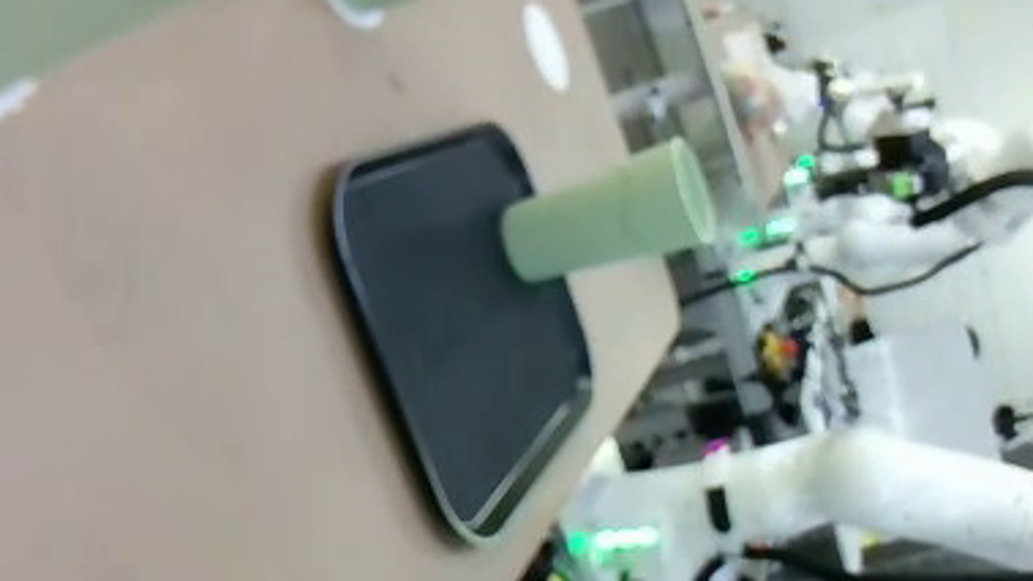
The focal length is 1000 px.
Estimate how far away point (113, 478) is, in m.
0.385
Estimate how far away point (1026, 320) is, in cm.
434.5
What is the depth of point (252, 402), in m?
0.482
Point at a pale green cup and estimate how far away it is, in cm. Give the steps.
Position in the image: (647, 208)
Edge pixels: (506, 245), (708, 187)
Apparent size = √((708 − 506)² + (245 − 187)²) = 210 px
Real size ≈ 17.2 cm
Distance = focal length × real size ÷ apparent size = 1000 × 17.2 ÷ 210 = 81.9 cm
